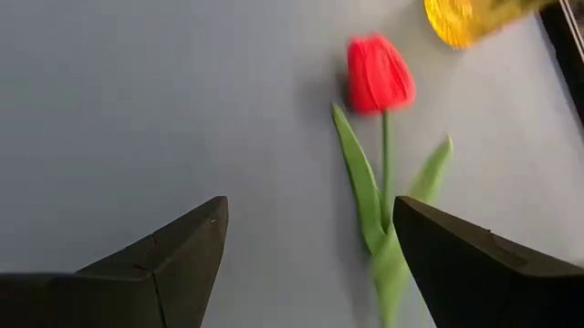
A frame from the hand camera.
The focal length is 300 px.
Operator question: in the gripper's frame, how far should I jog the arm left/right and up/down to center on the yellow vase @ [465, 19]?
right: 12.0 centimetres, up: 7.7 centimetres
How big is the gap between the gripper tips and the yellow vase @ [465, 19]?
20.4 centimetres
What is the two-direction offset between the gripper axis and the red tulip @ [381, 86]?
right: 3.9 centimetres, up: 3.7 centimetres
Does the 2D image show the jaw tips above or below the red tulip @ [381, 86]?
below
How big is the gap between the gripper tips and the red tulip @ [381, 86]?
8.8 centimetres
